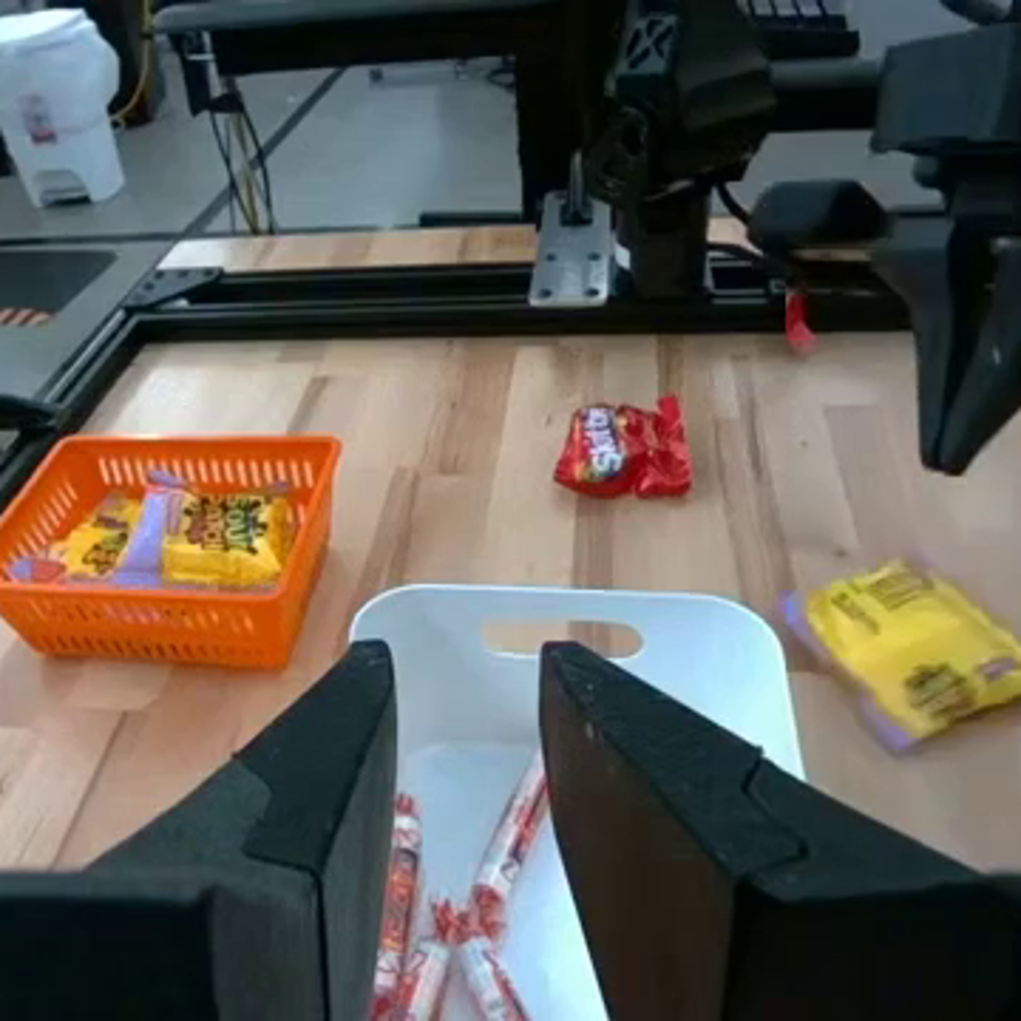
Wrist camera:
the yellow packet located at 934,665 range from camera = 35.1 cm
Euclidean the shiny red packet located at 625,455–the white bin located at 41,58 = 339.0 cm
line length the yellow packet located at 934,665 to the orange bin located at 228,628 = 28.1 cm
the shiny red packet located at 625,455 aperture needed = 6.1 cm
